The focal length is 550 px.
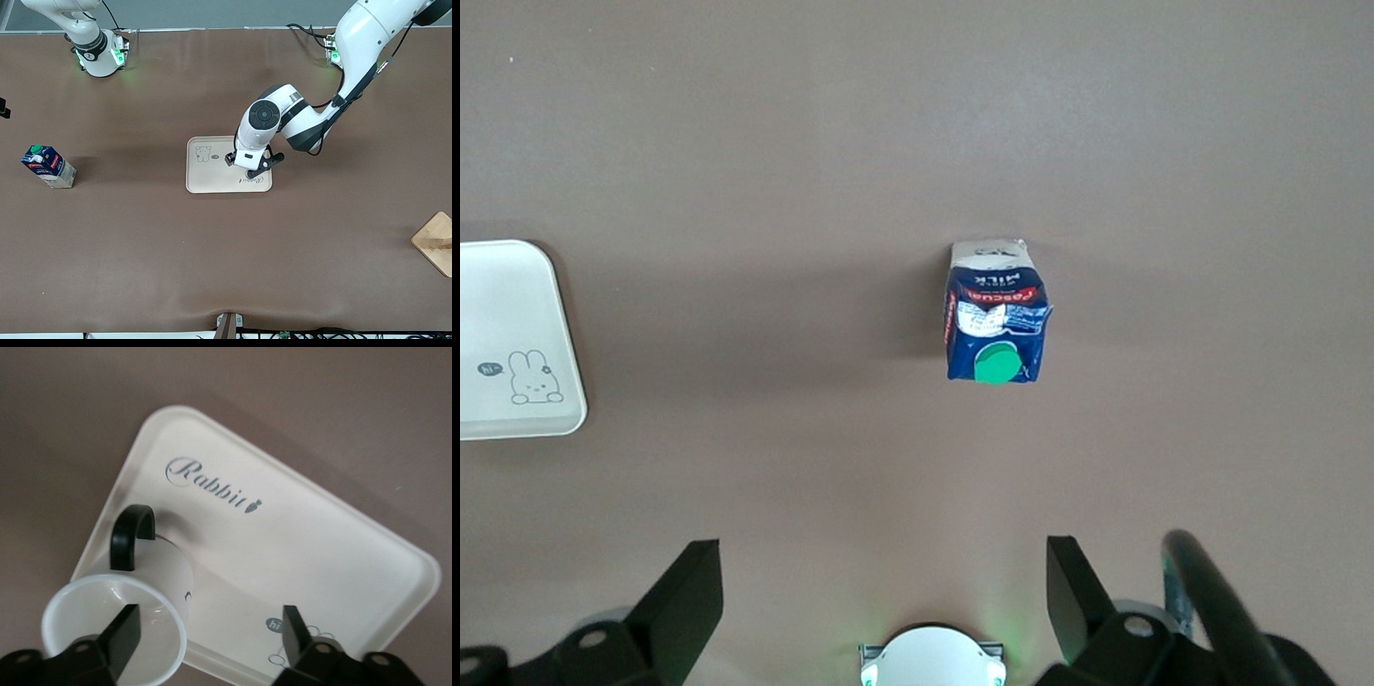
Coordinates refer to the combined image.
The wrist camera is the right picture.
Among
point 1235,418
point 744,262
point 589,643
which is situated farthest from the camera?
point 1235,418

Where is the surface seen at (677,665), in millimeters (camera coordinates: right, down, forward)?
(-55, 72, 124)

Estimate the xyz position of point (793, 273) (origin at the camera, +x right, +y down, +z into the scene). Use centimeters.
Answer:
(-13.3, -7.5, 58.0)

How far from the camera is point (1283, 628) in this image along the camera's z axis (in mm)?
702

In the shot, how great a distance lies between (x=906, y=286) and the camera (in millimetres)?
582

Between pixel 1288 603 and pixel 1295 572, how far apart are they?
0.155 ft

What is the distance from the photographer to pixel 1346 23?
1.654 ft

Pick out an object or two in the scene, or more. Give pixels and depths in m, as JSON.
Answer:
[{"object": "milk", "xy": [995, 332], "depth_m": 0.384}]

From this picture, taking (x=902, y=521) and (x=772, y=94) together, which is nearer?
(x=772, y=94)

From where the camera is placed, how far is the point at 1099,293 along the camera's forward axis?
0.581 metres

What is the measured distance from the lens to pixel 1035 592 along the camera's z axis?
2.265 ft

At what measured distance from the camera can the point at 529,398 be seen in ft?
2.032

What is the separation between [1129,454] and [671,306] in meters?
0.536

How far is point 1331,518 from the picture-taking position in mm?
654

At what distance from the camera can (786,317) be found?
59.4cm

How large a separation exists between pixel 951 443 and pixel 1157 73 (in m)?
0.431

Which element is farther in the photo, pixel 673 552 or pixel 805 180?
pixel 673 552

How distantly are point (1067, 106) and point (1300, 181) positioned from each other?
0.809 ft
